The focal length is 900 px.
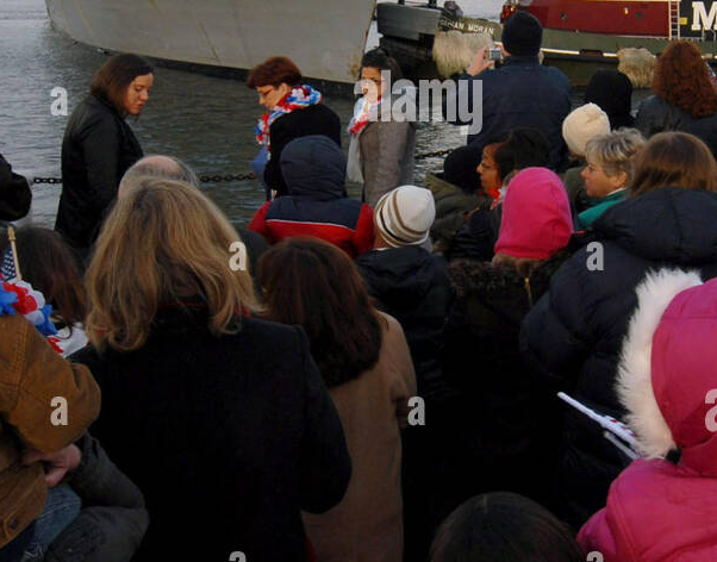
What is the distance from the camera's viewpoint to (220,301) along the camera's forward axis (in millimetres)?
1942

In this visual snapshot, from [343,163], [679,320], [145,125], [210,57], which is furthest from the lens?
[210,57]

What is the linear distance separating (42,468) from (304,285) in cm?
80

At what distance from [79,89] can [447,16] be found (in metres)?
11.5

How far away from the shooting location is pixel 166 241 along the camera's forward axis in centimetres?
196

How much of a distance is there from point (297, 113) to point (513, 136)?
155 cm

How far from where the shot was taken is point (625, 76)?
5.58 m

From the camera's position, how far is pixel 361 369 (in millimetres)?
2524

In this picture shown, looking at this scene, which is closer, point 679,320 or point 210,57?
point 679,320

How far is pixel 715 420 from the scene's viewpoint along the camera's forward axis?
62.9 inches

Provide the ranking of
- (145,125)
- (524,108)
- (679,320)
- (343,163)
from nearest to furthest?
(679,320) < (343,163) < (524,108) < (145,125)

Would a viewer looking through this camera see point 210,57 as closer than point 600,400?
No

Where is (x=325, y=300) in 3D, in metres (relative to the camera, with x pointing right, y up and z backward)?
(-0.08, -0.05, -2.43)

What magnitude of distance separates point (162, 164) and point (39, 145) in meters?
16.5

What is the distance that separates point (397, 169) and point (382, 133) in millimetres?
225

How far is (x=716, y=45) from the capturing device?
20.9m

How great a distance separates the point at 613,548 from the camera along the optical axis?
179 centimetres

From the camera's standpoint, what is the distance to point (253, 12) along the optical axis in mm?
22272

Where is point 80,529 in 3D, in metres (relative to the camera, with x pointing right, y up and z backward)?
(-0.55, -0.48, -1.91)

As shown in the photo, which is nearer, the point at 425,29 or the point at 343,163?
the point at 343,163

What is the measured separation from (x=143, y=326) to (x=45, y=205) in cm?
1263

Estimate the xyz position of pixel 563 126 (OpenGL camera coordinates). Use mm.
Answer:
(1016, 761, -4328)

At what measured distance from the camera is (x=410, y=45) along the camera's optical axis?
28849 mm
